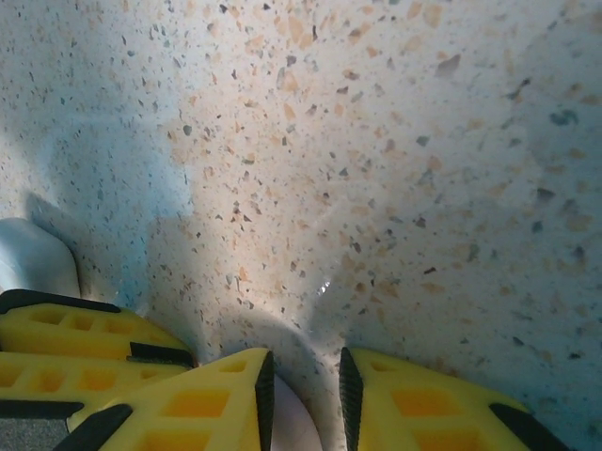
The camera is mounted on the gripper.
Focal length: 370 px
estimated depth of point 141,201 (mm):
128
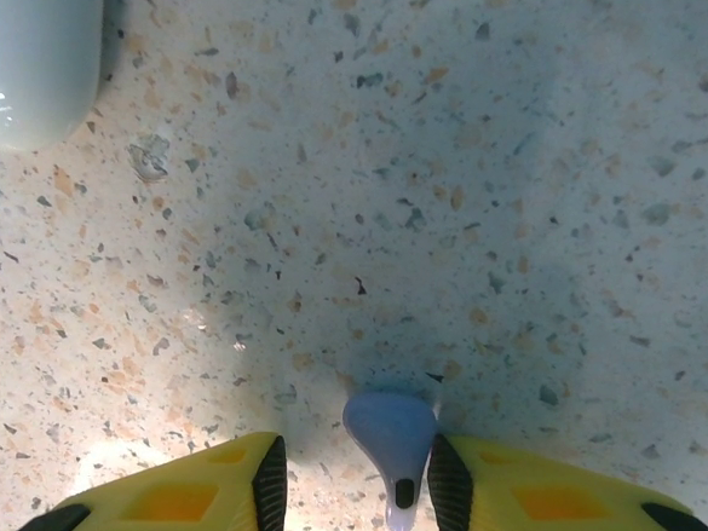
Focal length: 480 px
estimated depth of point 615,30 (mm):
66
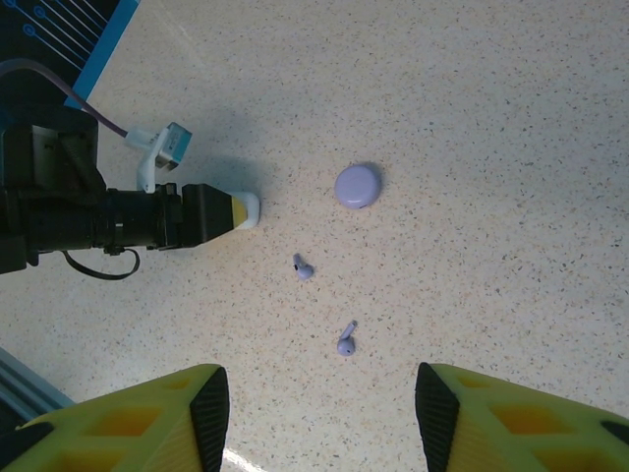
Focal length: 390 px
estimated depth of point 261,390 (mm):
395
